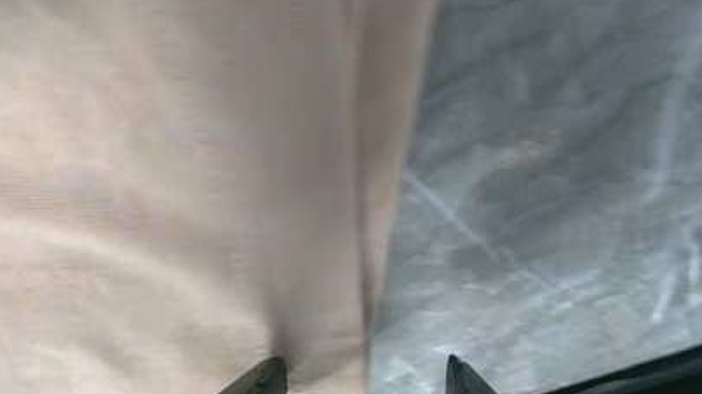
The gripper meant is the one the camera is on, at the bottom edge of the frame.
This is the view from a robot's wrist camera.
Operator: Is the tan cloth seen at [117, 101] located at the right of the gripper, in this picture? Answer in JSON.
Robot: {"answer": false}
